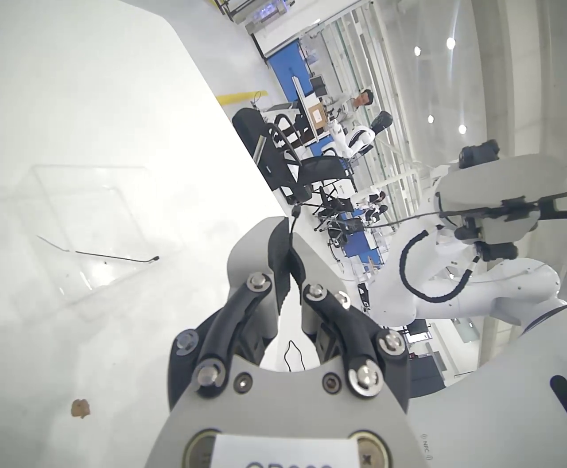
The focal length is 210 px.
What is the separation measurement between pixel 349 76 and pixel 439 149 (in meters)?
2.614

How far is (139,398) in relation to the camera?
165mm

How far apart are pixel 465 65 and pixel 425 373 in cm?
658.3

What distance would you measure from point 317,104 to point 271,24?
309.5 centimetres

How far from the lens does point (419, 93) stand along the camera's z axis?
14.072 feet

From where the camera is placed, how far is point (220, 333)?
0.224ft

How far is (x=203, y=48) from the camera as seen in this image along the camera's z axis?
7.019ft

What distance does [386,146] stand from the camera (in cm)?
505.0

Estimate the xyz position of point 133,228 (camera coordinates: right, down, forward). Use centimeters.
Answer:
(-16.1, -0.5, 21.4)

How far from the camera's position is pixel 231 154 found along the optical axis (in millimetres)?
487

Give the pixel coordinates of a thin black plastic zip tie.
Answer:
(293,216)

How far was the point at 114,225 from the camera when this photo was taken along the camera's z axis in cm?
19.8

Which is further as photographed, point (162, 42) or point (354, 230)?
point (354, 230)

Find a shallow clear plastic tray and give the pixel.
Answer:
(87,172)

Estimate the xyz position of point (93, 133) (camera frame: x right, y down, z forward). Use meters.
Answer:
(-0.203, -0.104, 0.206)

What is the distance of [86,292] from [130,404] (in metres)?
0.096

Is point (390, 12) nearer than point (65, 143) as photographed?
No

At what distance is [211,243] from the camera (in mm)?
319
